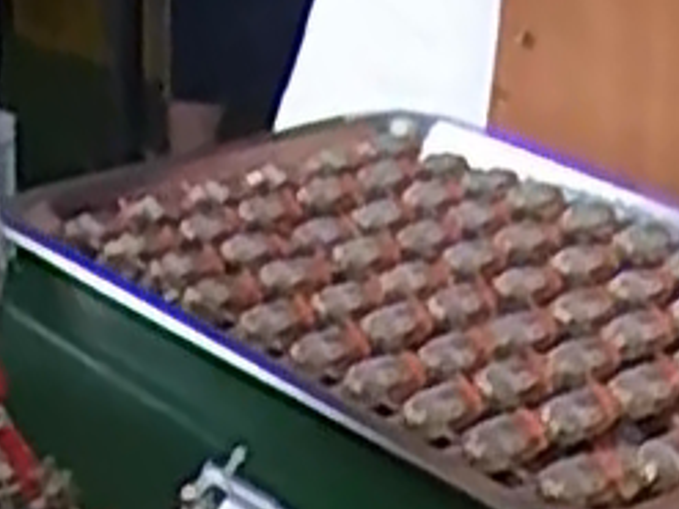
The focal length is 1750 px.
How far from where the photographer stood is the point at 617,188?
834 millimetres

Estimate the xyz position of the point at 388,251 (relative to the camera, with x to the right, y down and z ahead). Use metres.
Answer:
(0.020, -0.001, 0.723)

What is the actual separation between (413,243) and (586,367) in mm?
127

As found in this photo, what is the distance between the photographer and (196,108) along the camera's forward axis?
237.7cm

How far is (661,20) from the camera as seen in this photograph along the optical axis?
0.824 m

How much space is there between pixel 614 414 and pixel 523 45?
0.319 m

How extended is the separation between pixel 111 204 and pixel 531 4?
0.252 m

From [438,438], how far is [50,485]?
178mm

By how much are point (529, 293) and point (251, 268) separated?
0.111 meters

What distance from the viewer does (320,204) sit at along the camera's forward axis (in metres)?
0.767

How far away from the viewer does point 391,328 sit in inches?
25.89

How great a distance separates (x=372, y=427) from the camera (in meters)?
0.615

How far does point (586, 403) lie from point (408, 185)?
200 mm

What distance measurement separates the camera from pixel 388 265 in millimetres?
707

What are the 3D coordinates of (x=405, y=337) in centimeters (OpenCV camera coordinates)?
(2.4, 3.1, 65.2)

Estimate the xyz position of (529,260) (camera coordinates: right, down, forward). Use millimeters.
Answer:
(78, 2, 728)

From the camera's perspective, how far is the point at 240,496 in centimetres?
45.2

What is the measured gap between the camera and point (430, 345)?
64.6 centimetres
